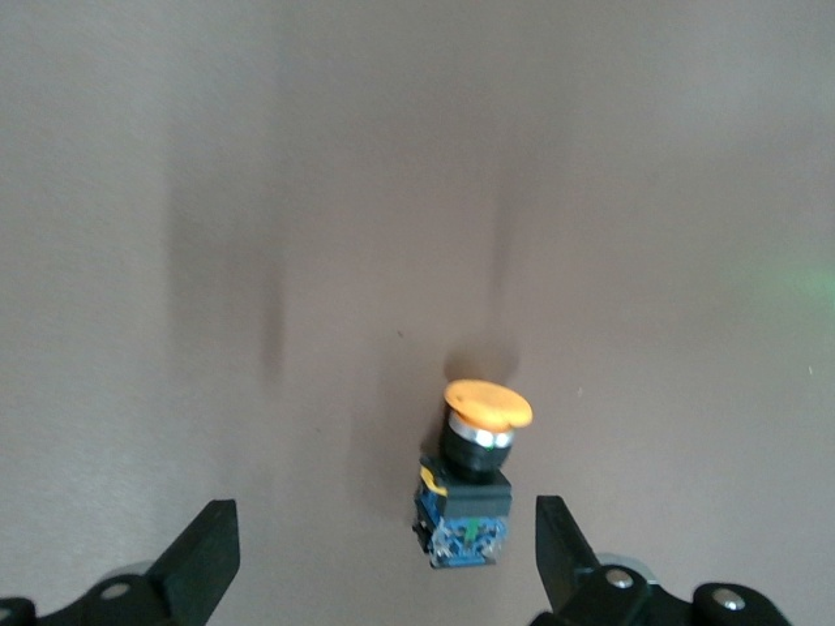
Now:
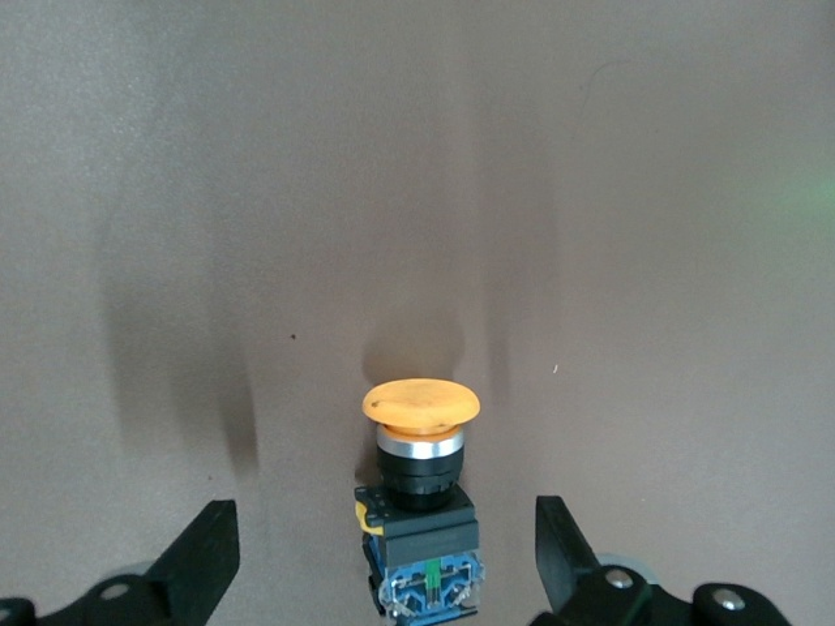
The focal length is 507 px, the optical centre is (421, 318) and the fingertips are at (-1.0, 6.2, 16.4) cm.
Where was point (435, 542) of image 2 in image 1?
[479, 506]
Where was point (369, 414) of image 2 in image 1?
[452, 403]
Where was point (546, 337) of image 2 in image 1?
[579, 366]
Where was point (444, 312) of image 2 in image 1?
[508, 336]
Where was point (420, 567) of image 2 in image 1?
[465, 523]
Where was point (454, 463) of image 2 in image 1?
[503, 452]
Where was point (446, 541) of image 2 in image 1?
[487, 507]
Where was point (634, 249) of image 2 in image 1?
[658, 310]
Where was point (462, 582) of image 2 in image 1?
[490, 539]
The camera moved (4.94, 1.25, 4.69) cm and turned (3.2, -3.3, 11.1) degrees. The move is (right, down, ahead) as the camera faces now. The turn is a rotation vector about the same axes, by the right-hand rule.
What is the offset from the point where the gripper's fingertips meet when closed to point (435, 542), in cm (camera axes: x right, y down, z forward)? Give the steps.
Match in image 1: (479, 506)
Lens distortion: small
Corrected for the turn = (479, 506) rotated by (-3.2, 3.3, -11.1) degrees = (549, 523)
Parallax in x = 549 - 435 = 114 px
Pixels from centre = 549 - 421 = 128 px
Depth = (focal length × move right - pixels from centre × move ahead) / parallax = (507 × 4.94 - 128 × 4.69) / 114 = (2504.58 - 600.32) / 114 = 1904.26 / 114 = 16.7 cm
Right of the camera = (x - centre x) × depth / focal length = (435 - 421) × 16.7 / 507 = 0.5 cm
Down from the camera = (y - centre y) × depth / focal length = (542 - 318) × 16.7 / 507 = 7.4 cm
From the fingertips = (right, down, depth) - fingertips = (0.5, 7.4, 16.7) - (-1.0, 6.2, 16.4) = (1.5, 1.2, 0.3) cm
Would closing now pinch that exact spot? maybe
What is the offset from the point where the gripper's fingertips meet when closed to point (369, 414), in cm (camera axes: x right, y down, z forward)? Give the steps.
Match in image 1: (452, 403)
Lens distortion: small
Corrected for the turn = (452, 403) rotated by (-3.2, 3.3, -11.1) degrees = (501, 422)
Parallax in x = 501 - 369 = 132 px
Pixels from centre = 501 - 421 = 80 px
Depth = (focal length × move right - pixels from centre × move ahead) / parallax = (507 × 4.94 - 80 × 4.69) / 132 = (2504.58 - 375.2) / 132 = 2129.38 / 132 = 16.1 cm
Right of the camera = (x - centre x) × depth / focal length = (369 - 421) × 16.1 / 507 = -1.7 cm
Down from the camera = (y - centre y) × depth / focal length = (414 - 318) × 16.1 / 507 = 3.0 cm
From the fingertips = (right, down, depth) - fingertips = (-1.7, 3.0, 16.1) - (-1.0, 6.2, 16.4) = (-0.7, -3.2, -0.3) cm
Would closing now pinch that exact spot? no
